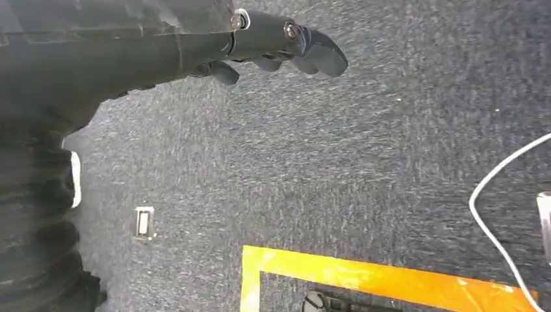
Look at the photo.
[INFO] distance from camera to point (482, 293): 438 mm
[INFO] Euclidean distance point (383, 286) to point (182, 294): 578 mm
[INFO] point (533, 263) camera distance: 414 mm
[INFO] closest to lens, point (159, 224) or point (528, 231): point (528, 231)
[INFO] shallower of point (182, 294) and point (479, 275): point (479, 275)
